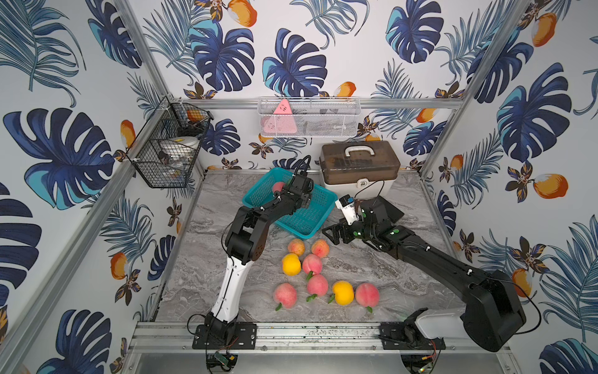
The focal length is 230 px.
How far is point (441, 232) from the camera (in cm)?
103.2
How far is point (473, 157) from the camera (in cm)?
91.1
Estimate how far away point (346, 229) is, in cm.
73.6
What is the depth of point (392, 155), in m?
1.024
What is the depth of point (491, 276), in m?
0.447
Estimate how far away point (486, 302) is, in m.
0.412
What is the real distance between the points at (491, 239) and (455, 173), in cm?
32.7
